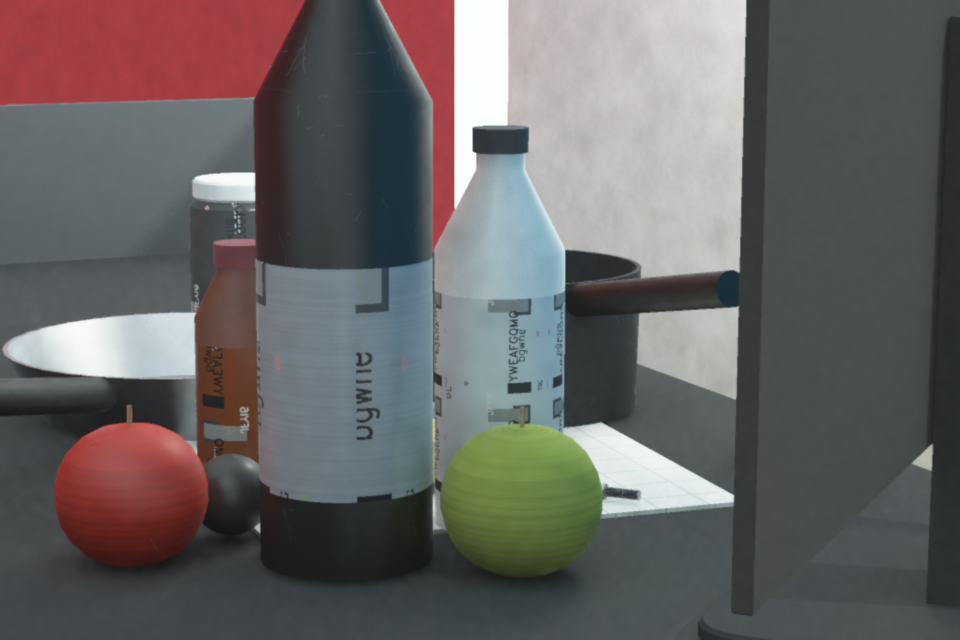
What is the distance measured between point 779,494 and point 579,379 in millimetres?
622

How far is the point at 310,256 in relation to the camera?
39.43 inches

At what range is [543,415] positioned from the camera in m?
1.102

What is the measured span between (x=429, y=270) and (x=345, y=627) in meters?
0.184

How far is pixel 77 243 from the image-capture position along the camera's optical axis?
2.093m

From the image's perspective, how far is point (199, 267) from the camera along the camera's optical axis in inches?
60.95

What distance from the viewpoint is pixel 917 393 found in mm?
929

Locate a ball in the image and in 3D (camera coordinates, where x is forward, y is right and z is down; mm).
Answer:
[232,494], at (1086, -128, 91)

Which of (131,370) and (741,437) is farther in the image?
(131,370)

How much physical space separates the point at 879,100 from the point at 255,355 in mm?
471

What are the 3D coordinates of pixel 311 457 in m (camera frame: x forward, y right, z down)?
(1.019, -0.082, 0.067)

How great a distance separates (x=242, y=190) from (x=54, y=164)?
59.8 centimetres

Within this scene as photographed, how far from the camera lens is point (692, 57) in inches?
76.04

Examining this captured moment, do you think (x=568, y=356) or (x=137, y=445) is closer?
(x=137, y=445)

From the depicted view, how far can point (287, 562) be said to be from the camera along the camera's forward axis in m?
1.036

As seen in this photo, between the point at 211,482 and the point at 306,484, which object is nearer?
the point at 306,484

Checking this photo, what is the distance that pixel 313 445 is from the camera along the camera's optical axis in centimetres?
101.8

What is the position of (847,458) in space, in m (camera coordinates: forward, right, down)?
(0.822, 0.144, 0.054)
